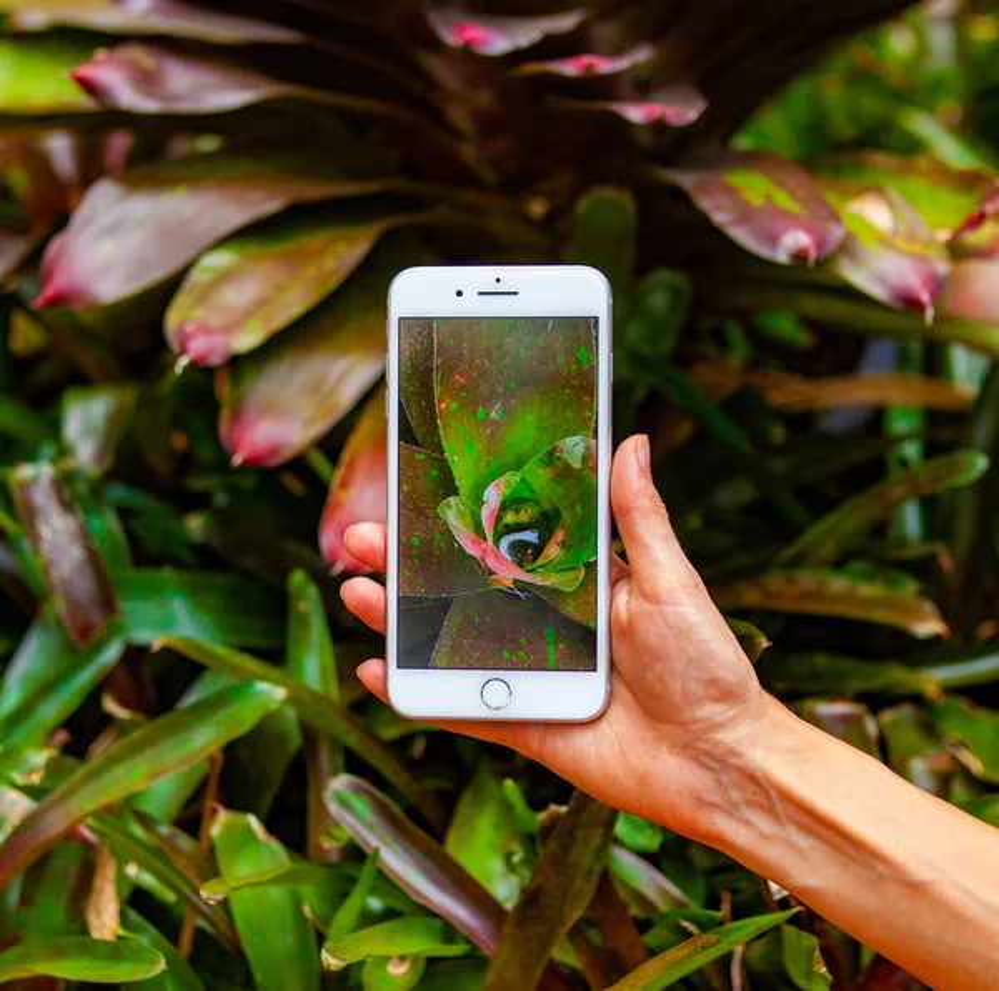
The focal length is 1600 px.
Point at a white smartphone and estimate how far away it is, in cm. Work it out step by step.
Location: (500, 492)
Opposite edges: (497, 718), (500, 265)
Size in pixels = sqrt((500 - 497)^2 + (718 - 265)^2) = 453 px
Actual size: about 15.8 cm
Distance = focal length * actual size / size in pixels = 1600 * 15.8 / 453 = 55.8 cm
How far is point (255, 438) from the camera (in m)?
0.636
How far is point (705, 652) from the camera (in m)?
0.508
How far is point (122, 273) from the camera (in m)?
0.640
